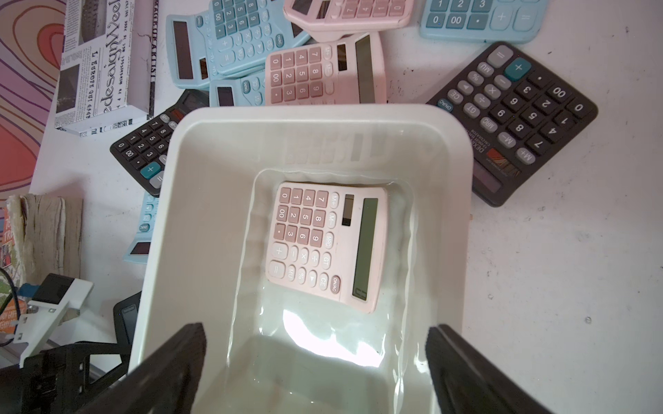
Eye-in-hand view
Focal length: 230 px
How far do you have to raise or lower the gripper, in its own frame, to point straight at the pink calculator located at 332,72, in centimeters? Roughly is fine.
Up: 10 centimeters
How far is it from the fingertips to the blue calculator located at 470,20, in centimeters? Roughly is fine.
34 centimeters
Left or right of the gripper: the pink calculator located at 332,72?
Right
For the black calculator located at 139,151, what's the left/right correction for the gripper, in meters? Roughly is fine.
Left: 0.25 meters
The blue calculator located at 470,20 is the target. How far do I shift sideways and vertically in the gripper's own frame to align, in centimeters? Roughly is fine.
Right: 17 centimeters, then up: 15 centimeters
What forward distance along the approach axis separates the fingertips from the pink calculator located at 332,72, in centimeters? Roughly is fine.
26 centimeters
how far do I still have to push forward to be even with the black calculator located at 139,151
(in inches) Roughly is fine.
10 inches
